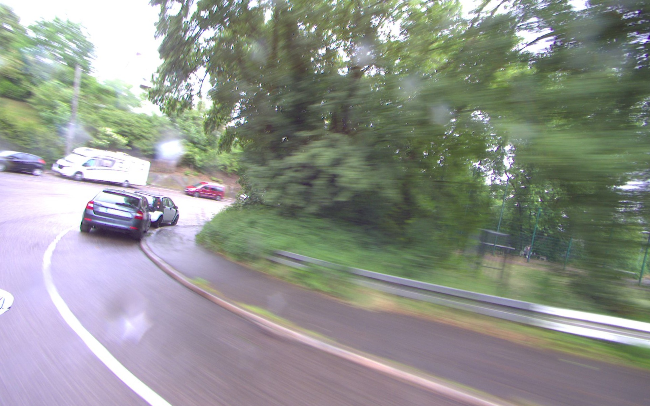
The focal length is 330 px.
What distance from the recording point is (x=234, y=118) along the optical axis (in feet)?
33.7

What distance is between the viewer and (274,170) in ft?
30.7

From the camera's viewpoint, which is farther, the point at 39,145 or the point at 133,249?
the point at 39,145

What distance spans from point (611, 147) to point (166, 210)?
16394 mm

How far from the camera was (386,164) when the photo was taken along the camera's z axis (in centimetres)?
898

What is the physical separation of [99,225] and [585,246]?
12063 millimetres

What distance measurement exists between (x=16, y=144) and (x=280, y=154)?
92.6 ft

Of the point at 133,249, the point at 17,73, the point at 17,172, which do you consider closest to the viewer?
the point at 133,249

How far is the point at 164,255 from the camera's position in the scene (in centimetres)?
860

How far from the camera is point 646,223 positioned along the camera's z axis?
521 cm

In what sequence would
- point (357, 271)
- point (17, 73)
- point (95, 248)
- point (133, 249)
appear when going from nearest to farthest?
point (357, 271) → point (95, 248) → point (133, 249) → point (17, 73)

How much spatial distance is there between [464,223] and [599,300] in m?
3.72

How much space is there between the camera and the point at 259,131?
1038cm

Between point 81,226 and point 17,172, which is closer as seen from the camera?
point 81,226

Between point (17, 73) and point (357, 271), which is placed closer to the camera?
point (357, 271)

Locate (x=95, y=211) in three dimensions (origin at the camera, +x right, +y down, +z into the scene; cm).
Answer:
(-698, 0, 1009)

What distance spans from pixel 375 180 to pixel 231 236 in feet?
14.5

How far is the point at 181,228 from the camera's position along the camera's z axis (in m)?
16.4

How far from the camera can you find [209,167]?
148 feet

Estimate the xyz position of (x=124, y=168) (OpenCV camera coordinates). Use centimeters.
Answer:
(-1853, -384, 3059)

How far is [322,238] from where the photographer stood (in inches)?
337

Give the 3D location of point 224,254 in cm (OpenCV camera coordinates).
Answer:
(-294, 119, 962)

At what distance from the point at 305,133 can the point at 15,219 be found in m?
9.09
